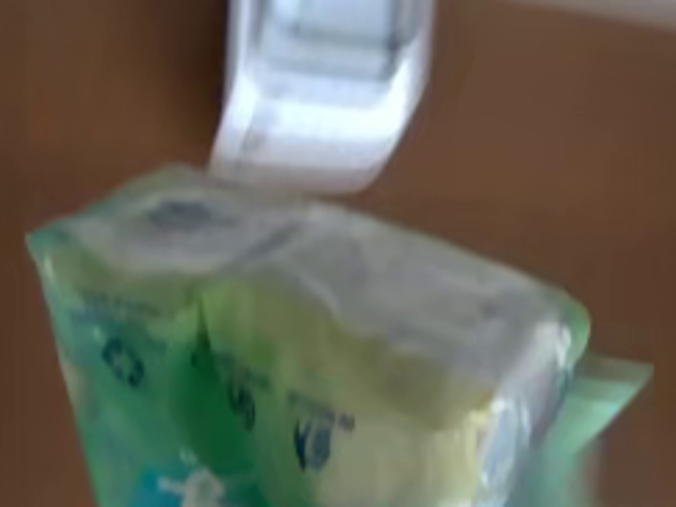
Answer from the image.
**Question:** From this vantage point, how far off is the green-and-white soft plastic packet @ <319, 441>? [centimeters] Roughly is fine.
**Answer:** Roughly 8 centimeters.

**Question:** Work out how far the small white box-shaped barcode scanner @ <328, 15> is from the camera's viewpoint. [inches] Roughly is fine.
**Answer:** I'd say 17 inches.

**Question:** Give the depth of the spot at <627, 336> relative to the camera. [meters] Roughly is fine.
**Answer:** 0.53 meters.

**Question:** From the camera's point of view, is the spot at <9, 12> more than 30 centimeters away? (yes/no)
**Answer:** yes

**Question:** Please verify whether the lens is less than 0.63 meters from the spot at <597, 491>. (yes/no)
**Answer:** yes

